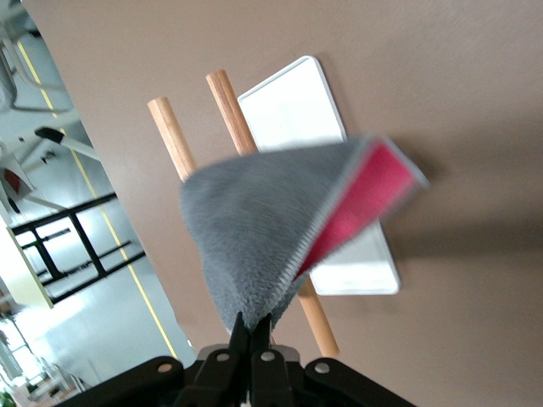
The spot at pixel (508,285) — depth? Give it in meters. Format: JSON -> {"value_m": 0.264}
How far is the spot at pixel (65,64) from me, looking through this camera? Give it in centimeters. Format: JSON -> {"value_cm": 54.9}
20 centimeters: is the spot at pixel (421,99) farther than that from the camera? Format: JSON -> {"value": true}
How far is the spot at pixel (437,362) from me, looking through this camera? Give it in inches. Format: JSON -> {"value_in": 13.1}
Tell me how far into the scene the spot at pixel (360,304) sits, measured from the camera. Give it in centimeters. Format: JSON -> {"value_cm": 36.4}
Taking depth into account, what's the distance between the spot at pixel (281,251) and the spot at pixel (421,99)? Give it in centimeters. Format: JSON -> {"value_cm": 17.7}
